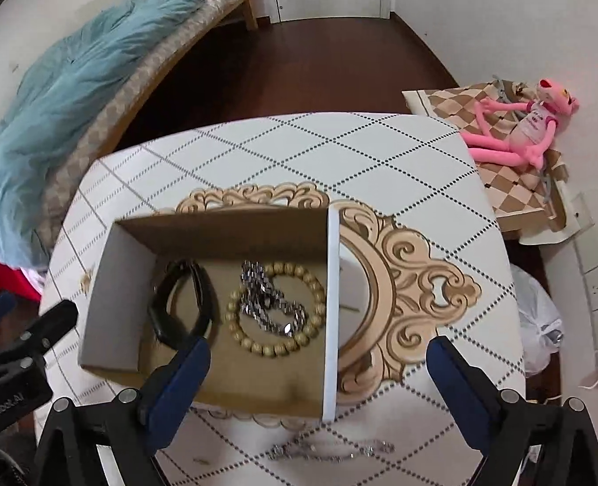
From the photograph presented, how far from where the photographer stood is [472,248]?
20.7 cm

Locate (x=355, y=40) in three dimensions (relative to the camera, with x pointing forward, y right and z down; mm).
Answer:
(1335, 326, -1282)

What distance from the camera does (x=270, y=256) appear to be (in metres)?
0.218

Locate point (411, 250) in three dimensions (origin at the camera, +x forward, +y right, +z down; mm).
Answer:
(215, 94, 6)

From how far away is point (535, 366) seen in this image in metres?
0.387

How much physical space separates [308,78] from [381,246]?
3.955 ft

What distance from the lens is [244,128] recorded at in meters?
0.315

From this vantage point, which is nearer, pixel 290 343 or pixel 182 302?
pixel 290 343

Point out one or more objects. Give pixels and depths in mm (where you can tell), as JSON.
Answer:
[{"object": "black band", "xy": [185, 301]}, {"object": "pink plush toy", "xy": [522, 133], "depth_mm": 444}, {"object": "beaded bracelet", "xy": [275, 310]}]

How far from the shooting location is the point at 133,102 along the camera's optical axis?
0.557 m

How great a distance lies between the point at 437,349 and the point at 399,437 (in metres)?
0.117

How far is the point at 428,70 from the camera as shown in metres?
1.109

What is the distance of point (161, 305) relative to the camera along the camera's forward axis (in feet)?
0.657

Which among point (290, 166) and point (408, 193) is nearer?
point (408, 193)

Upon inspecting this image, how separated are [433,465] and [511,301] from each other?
0.153 metres

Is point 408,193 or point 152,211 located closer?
point 408,193

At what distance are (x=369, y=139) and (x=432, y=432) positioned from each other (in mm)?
288

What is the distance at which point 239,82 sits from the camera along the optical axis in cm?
119.9
